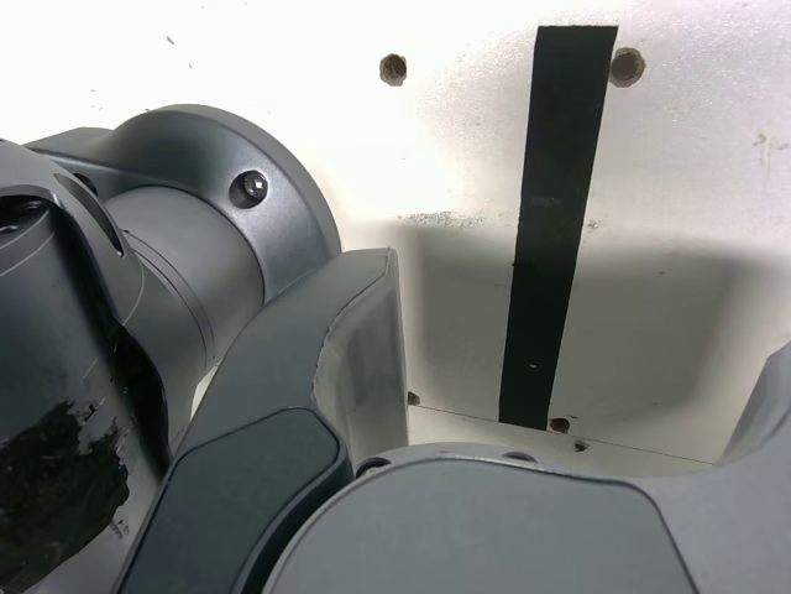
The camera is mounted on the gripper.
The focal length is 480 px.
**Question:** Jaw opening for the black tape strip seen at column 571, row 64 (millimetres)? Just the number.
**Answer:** 19

